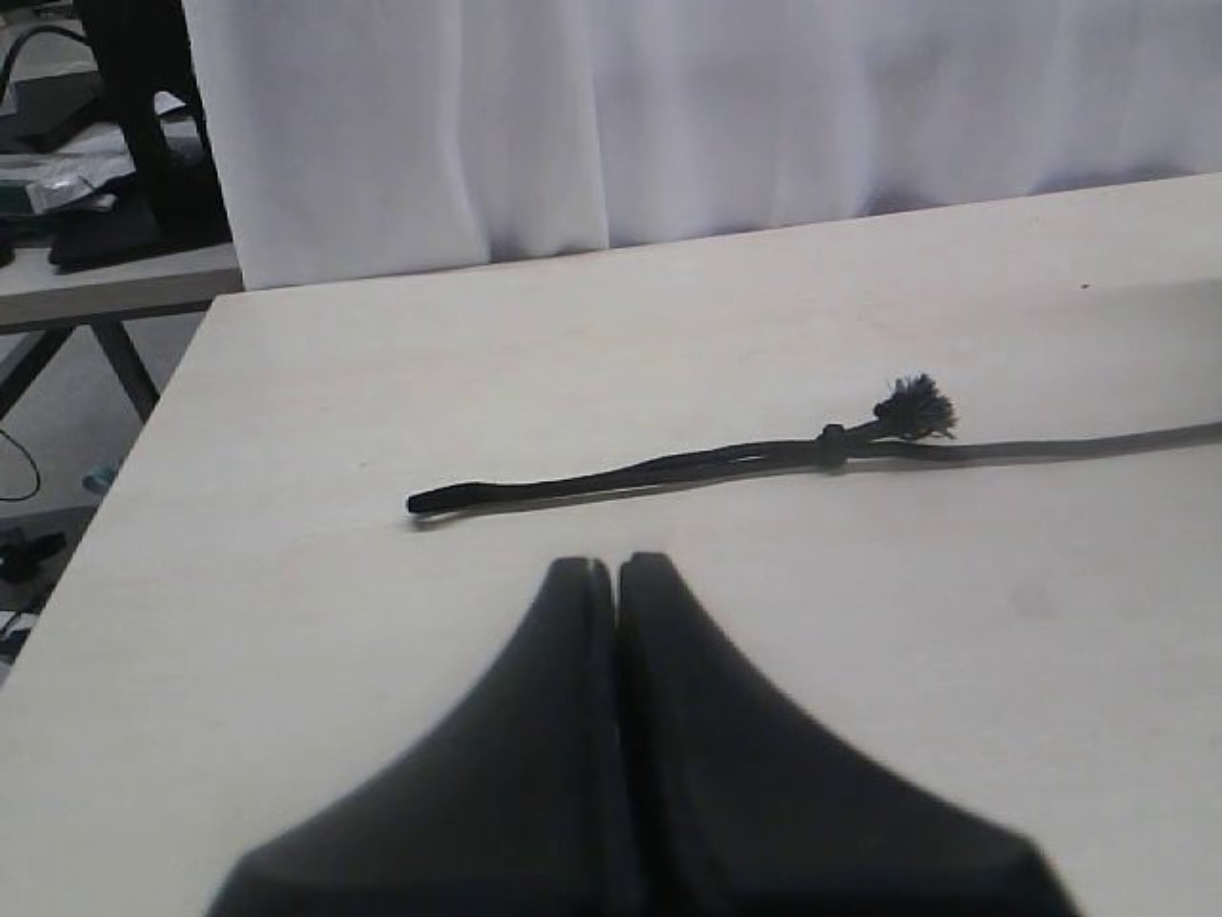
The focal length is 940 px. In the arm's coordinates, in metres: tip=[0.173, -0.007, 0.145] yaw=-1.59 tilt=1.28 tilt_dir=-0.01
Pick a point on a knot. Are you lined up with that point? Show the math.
Knot: pixel (833, 446)
Going straight down, the gripper lands: below the picture
Offset right in the picture ≈ 0.101 m
Offset up in the picture ≈ 0.277 m
Picture right, in the arm's axes = (cos(yaw), sin(yaw)) = (cos(-1.59), sin(-1.59)) = (-0.019, -1.000)
Picture up, in the arm's axes = (-sin(yaw), cos(yaw)) = (1.000, -0.019)
Move = offset right × picture right + offset up × picture up = 0.101 × (-0.019, -1.000) + 0.277 × (1.000, -0.019) = (0.275, -0.106) m
New position = tip + move = (0.173, -0.007) + (0.275, -0.106) = (0.448, -0.113) m
Distance to move = √(0.275² + (-0.106)²) = 0.295 m
Lined up (within 0.02 m)? 0.295 ≥ 0.02, so no
